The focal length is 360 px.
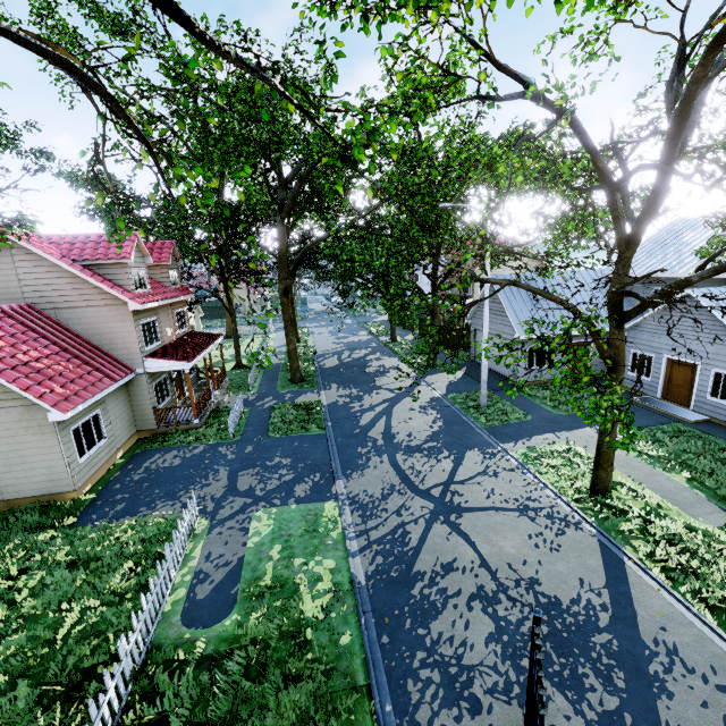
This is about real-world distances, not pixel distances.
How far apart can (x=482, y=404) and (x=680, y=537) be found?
33.0 feet

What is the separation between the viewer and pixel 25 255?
1495cm

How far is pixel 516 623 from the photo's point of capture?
25.6 feet

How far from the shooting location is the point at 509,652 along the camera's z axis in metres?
7.23

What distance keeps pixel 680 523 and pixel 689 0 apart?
12.3 m

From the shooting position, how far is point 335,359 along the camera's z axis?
105 ft

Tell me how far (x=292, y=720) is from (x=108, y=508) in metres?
9.46

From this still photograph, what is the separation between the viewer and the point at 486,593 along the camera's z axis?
28.0 ft

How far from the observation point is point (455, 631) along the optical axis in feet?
25.3

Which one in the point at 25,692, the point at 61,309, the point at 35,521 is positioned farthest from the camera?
the point at 61,309

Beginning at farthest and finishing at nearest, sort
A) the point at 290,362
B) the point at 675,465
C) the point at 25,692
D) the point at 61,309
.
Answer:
the point at 290,362 > the point at 61,309 > the point at 675,465 > the point at 25,692

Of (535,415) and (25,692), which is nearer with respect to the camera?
(25,692)

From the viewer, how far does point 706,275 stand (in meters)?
8.08

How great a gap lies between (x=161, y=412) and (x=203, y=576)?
10.4 m

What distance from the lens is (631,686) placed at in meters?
6.55

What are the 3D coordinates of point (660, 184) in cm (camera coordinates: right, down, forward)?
(670, -402, 816)

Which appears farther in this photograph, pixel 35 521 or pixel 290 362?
pixel 290 362

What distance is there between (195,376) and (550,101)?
77.5ft

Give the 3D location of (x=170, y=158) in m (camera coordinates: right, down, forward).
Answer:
(-2.40, -2.55, 4.52)

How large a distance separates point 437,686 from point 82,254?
19441 millimetres

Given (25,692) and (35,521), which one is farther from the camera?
(35,521)

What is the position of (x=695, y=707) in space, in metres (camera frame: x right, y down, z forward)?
(5.70, 5.89, 6.21)

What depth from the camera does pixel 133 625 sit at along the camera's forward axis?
23.4 feet
